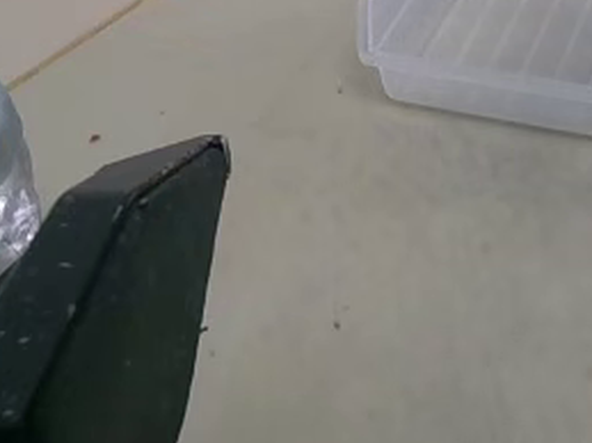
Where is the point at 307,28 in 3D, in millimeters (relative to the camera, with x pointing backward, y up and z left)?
(-334, 72, -4)

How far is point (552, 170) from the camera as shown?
0.858 ft

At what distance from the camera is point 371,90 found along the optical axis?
302mm

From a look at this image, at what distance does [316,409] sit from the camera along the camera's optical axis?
8.82 inches

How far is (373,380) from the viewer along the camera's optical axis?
8.92 inches

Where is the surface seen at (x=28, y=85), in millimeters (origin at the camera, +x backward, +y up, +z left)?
(-340, 50, 95)

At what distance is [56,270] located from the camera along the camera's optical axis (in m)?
0.072

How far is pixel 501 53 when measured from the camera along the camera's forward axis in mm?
302

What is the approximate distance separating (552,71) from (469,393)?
123 millimetres

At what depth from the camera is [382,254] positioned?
0.252m

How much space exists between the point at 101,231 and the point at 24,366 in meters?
0.014

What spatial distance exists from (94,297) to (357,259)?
0.186 m

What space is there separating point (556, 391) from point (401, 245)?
6.2cm

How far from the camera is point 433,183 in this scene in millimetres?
267

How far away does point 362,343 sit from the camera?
0.235 m

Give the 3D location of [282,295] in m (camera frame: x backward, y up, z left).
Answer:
(-0.250, -0.020, 0.003)

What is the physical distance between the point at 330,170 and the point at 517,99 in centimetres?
6.2

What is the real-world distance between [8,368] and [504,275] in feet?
0.621
